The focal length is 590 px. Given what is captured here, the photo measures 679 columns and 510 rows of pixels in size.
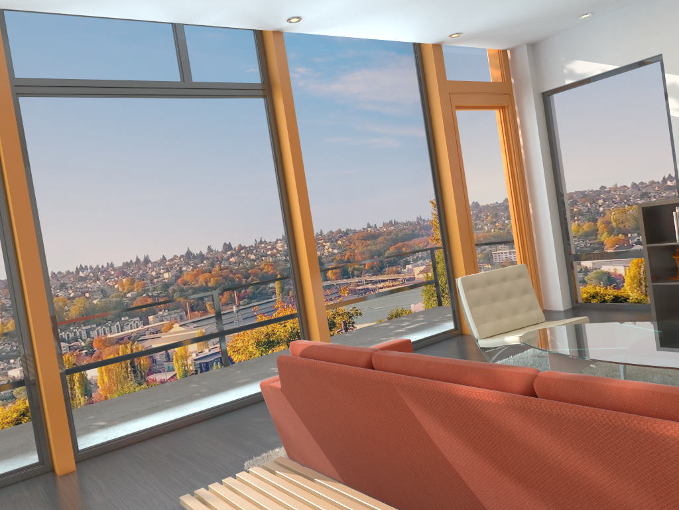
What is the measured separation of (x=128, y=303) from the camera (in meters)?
4.48

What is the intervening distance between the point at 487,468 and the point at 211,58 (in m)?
4.19

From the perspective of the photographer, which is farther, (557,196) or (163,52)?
(557,196)

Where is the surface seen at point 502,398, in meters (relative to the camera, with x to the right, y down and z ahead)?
(0.48, 0.43, 1.72)

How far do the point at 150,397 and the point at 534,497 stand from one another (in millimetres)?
3475

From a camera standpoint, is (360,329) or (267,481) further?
(360,329)

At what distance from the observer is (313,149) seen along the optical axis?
554 cm

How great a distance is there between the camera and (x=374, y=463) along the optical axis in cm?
241

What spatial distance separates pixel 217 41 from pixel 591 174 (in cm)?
430

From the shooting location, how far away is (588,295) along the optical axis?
688 centimetres

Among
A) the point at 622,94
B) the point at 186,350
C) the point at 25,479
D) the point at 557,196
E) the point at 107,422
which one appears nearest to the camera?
the point at 25,479

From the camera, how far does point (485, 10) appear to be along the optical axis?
545 cm

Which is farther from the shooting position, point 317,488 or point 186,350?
point 186,350

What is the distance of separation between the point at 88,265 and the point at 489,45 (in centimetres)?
489

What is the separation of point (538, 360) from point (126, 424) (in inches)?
129

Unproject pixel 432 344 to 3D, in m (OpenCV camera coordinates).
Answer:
(0.97, 1.00, 6.19)

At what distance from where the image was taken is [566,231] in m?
6.97

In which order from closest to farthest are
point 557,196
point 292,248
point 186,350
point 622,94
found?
1. point 186,350
2. point 292,248
3. point 622,94
4. point 557,196

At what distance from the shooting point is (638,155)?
618 cm

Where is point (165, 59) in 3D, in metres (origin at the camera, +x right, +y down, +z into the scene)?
(-1.41, -1.54, 4.76)

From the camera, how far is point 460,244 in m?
6.34

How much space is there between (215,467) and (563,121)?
541cm

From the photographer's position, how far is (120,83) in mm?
4508
